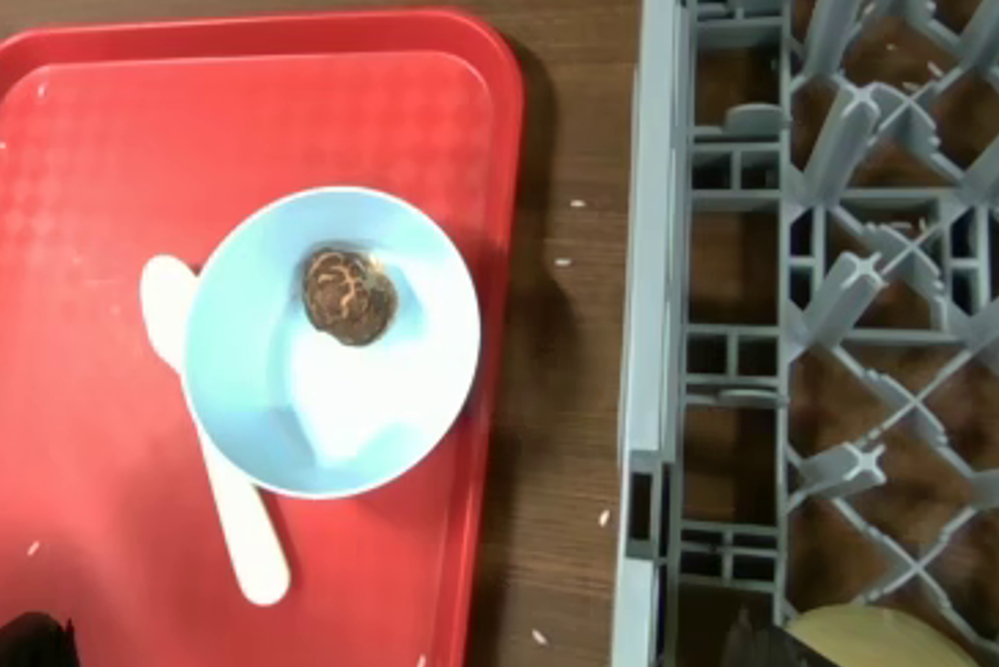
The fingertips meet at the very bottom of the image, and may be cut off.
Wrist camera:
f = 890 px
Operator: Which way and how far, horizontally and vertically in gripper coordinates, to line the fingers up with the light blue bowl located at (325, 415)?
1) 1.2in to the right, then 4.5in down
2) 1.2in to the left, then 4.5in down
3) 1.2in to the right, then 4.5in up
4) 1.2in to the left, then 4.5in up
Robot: 2
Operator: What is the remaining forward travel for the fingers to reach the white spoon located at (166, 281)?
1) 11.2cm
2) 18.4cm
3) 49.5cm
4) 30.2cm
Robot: 4
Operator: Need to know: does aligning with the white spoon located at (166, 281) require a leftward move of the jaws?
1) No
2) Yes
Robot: 2
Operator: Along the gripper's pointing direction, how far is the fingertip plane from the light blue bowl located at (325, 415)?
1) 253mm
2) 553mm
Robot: 1
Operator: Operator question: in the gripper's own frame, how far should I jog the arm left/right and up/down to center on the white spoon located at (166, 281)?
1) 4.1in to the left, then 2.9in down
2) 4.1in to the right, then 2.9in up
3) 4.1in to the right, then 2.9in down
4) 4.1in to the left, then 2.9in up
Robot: 1
